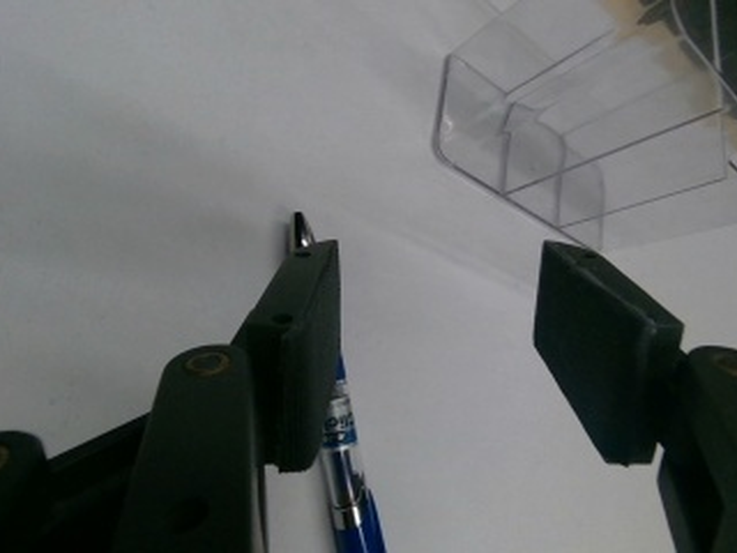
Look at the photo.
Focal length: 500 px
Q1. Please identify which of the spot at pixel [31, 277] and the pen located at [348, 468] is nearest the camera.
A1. The spot at pixel [31, 277]

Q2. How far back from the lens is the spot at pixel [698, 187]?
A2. Approx. 0.192 m

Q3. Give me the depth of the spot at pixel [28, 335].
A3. Approx. 0.125 m

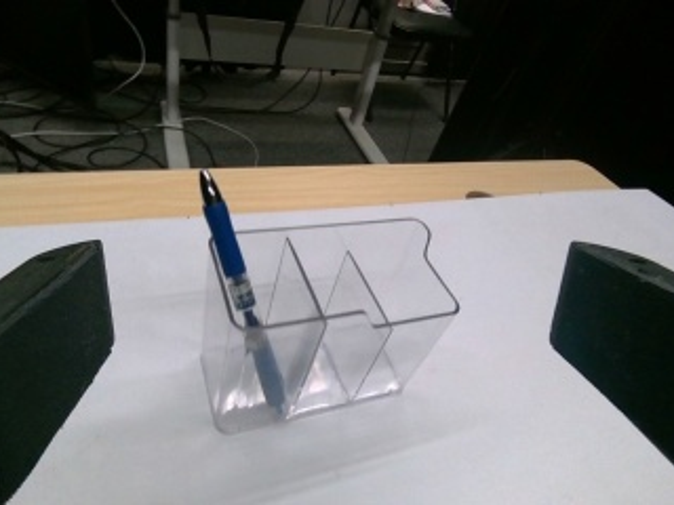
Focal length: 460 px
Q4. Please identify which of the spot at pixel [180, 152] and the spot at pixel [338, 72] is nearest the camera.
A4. The spot at pixel [180, 152]

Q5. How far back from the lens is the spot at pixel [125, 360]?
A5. Approx. 0.273 m

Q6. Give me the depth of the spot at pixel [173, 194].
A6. Approx. 0.423 m

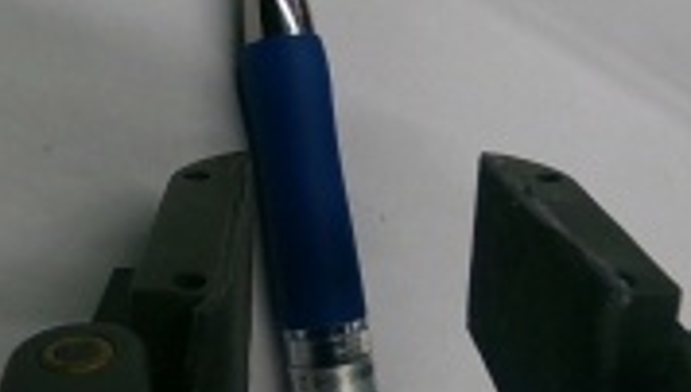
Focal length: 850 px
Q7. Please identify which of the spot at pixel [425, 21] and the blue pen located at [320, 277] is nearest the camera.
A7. The blue pen located at [320, 277]

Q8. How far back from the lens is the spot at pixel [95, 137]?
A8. Approx. 0.106 m

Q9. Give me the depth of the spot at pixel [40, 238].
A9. Approx. 0.101 m

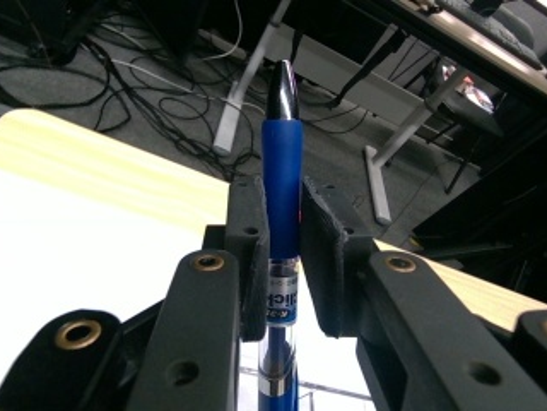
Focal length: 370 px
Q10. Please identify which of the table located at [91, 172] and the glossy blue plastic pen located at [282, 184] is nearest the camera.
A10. The glossy blue plastic pen

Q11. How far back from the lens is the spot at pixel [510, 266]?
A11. Approx. 1.348 m

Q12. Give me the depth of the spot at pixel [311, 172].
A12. Approx. 1.574 m

